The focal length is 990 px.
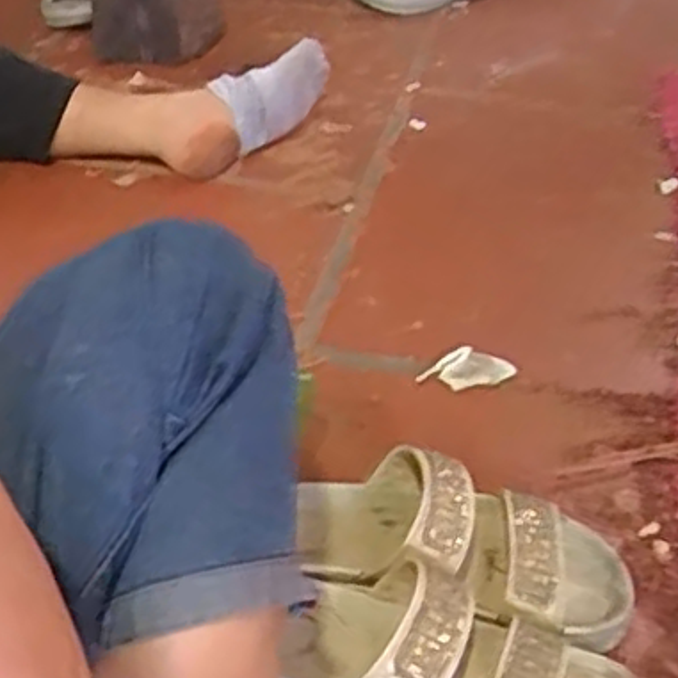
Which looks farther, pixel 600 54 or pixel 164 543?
pixel 600 54

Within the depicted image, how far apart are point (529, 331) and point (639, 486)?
17.9cm

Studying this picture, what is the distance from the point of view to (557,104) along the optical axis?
1.150m

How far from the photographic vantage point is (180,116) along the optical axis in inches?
40.17

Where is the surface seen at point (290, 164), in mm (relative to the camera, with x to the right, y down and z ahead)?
(-51, -185, 1044)

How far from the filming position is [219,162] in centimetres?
101.3

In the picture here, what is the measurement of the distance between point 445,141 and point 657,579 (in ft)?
1.965

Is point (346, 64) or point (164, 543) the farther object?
point (346, 64)

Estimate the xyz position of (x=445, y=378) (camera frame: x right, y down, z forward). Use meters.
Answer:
(0.081, 0.029, 0.779)

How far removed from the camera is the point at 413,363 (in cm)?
79.7

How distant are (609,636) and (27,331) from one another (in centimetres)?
36.3

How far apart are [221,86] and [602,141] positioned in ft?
1.345

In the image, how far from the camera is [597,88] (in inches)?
45.88

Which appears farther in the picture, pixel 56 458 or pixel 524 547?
pixel 524 547

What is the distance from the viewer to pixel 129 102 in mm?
1029

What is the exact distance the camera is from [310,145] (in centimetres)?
108.0

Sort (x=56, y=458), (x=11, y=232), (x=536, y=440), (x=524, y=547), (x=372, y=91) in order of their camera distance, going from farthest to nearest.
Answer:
(x=372, y=91) → (x=11, y=232) → (x=536, y=440) → (x=524, y=547) → (x=56, y=458)

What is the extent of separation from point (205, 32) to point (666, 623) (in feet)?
2.941

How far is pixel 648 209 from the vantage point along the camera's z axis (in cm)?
95.1

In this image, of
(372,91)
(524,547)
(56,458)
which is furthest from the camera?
(372,91)

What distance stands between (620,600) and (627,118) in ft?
2.157

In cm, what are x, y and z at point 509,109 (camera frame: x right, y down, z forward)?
(19.8, -26.6, 115.5)

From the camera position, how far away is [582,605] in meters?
0.590
